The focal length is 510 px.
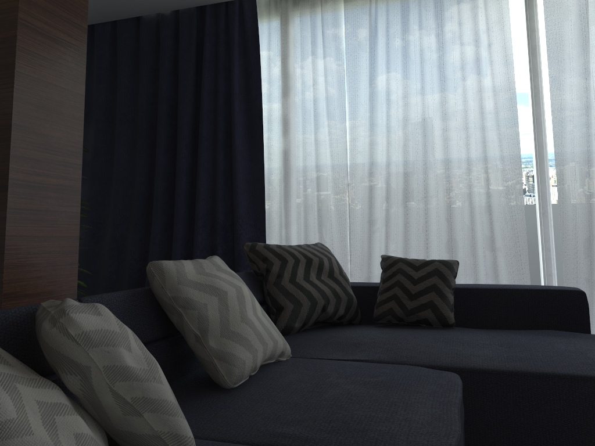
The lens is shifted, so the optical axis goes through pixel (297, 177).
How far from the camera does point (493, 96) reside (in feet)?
10.8

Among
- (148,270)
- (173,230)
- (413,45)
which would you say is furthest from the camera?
(173,230)

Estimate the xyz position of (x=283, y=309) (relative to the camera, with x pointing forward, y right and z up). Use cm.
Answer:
(239, -7, -61)

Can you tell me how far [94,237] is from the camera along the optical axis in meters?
4.07

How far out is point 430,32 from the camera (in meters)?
3.53

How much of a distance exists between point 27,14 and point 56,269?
1.23m

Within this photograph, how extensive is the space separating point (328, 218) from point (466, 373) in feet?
6.09

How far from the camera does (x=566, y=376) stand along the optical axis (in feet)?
5.62

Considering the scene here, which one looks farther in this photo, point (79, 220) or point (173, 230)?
point (173, 230)

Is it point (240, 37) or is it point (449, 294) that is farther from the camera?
point (240, 37)

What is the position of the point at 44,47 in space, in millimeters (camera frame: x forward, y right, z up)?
(2523, -1244, 639)

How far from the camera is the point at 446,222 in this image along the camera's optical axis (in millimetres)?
3291

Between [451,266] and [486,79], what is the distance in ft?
4.59

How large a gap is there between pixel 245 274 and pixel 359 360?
29.9 inches

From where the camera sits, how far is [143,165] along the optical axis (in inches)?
157

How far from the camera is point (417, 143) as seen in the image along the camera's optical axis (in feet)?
11.3

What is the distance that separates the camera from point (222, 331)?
1570mm

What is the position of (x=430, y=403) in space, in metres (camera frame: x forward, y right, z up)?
(1.42, 0.37, -0.63)

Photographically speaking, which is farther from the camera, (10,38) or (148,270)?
(10,38)

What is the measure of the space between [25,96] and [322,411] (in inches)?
77.7

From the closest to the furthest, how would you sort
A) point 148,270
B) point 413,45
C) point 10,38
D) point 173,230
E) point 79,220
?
point 148,270
point 10,38
point 79,220
point 413,45
point 173,230

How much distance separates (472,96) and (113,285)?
2.97 meters

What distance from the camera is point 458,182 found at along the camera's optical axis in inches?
132
